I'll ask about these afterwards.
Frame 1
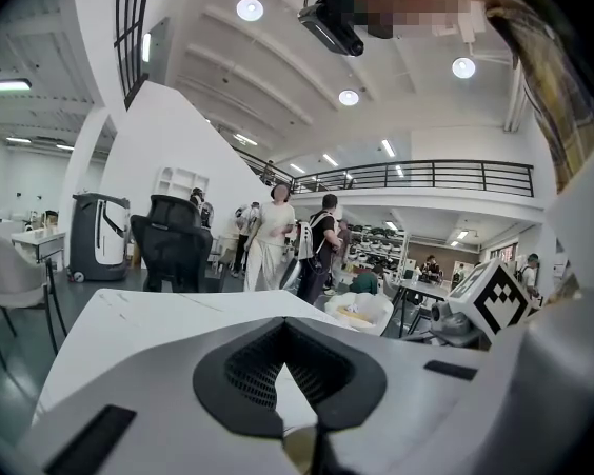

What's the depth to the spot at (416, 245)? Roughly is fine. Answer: about 5.9 meters
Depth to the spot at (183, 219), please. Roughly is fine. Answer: about 0.7 meters
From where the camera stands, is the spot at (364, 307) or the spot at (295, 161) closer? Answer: the spot at (364, 307)
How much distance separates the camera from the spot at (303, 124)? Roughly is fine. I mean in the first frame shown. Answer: about 5.5 meters
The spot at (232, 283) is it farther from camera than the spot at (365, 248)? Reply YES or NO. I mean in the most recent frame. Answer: NO
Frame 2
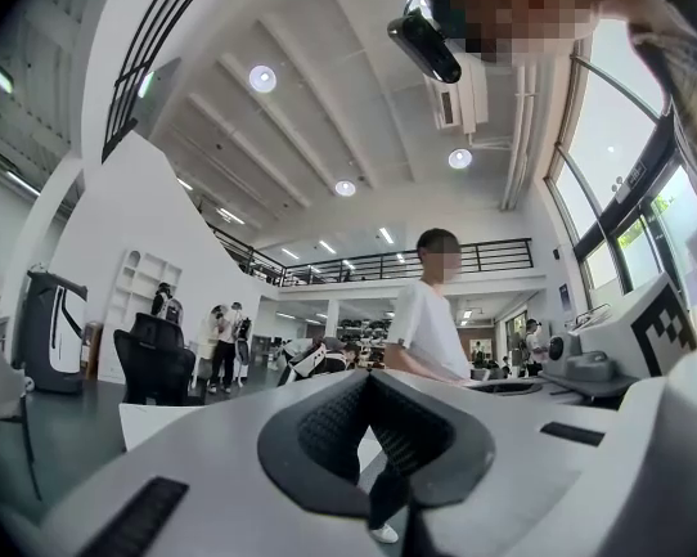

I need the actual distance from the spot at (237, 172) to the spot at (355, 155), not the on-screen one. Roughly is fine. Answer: about 3.7 meters
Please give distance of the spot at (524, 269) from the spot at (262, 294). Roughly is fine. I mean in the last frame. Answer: about 6.4 meters
